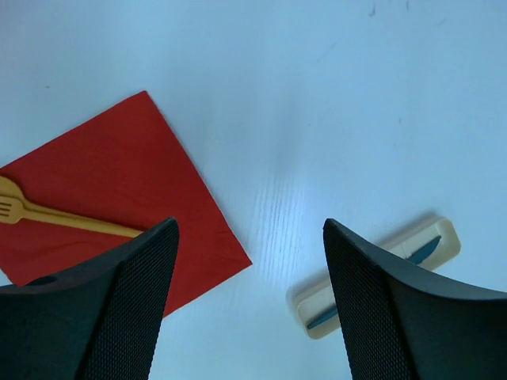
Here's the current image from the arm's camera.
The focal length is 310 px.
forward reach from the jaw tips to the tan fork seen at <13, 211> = 7.8 cm.
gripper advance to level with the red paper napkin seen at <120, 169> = 12.1 cm.
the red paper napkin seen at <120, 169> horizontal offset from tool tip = 12.6 cm to the left.
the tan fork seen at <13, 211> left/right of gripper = Left.
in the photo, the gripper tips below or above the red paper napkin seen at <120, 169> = Below.
